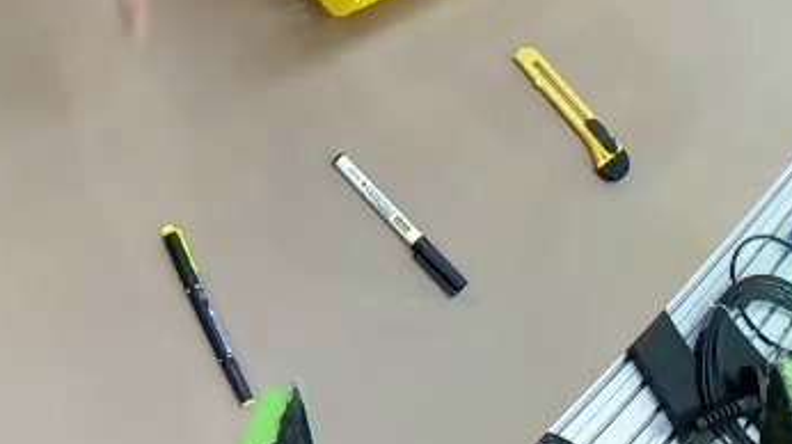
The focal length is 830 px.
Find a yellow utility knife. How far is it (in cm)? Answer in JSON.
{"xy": [612, 161], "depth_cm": 71.5}
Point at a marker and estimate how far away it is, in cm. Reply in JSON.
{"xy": [424, 252], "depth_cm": 60.8}
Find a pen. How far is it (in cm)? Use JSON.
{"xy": [179, 252], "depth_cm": 53.4}
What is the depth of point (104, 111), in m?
0.57
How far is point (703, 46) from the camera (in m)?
0.85
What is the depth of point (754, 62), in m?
0.88
